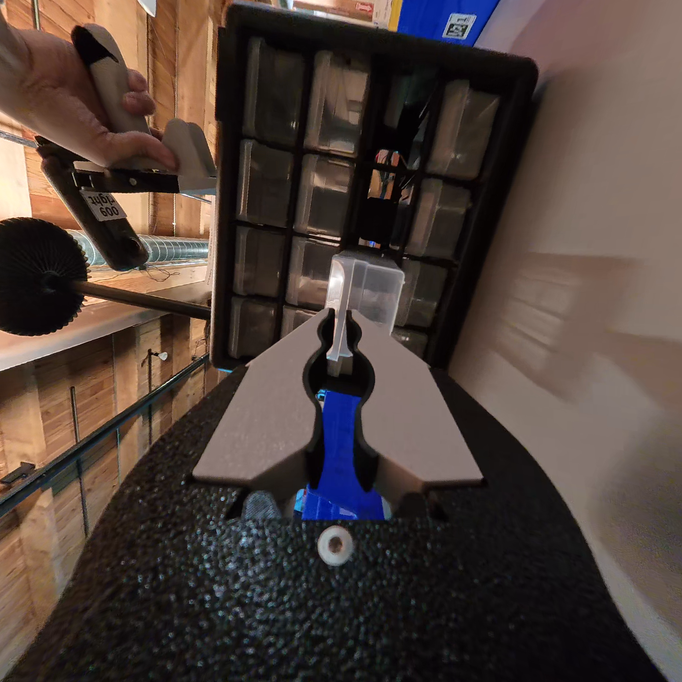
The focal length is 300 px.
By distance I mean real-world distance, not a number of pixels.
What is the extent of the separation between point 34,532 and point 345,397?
4.12 metres

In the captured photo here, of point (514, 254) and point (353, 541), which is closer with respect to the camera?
point (353, 541)

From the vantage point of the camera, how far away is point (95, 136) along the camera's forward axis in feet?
0.79

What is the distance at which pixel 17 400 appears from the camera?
2.33 m

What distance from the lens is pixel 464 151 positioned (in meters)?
0.22

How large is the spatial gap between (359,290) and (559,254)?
10.1 cm

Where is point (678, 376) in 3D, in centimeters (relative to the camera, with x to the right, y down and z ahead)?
(9.9, 1.1, 8.8)

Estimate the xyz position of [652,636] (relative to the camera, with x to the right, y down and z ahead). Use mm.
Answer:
(85, 81, 81)

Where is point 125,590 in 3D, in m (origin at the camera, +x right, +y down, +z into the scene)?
(-0.033, 0.038, 0.045)

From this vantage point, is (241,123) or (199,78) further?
(199,78)

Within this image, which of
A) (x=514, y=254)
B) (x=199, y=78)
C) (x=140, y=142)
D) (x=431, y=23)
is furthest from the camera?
(x=199, y=78)

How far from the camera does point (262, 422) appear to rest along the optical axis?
0.252ft

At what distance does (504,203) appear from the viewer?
218 mm

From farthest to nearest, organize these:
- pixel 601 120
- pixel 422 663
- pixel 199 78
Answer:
pixel 199 78, pixel 601 120, pixel 422 663

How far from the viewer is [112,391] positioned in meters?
3.62

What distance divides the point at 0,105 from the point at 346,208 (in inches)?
9.99

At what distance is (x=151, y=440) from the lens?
4.61 meters

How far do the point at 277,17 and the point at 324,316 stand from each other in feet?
0.68

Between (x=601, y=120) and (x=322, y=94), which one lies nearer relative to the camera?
(x=601, y=120)

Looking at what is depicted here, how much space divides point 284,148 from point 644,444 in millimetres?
257

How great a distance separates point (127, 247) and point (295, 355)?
1.091ft

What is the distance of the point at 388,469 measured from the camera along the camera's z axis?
0.07 meters

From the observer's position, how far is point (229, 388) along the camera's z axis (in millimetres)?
88
